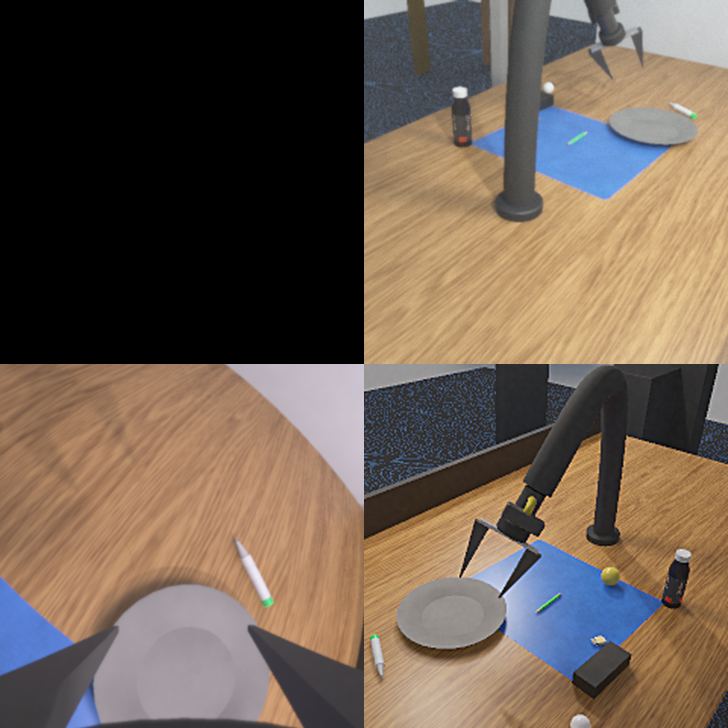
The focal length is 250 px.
Which is further into the scene, the plate at (182,660) or the marker at (254,575)? the marker
Camera-to-point (131,578) range? Answer in centimeters. approximately 27.1 centimeters
Who's closer to the camera, point (28,571) or point (242,400)? point (28,571)
distance from camera to point (237,405)? Answer in centimeters. approximately 49.0 centimeters
Let me know whether point (175,637) is farther from the camera than 20 centimeters. (yes/no) yes
Is point (152,504) nearer than 50 centimeters to the camera or not? (yes/no) yes
Please report the distance between the lens and point (158,390). Answer in centimeters. approximately 39.0 centimeters
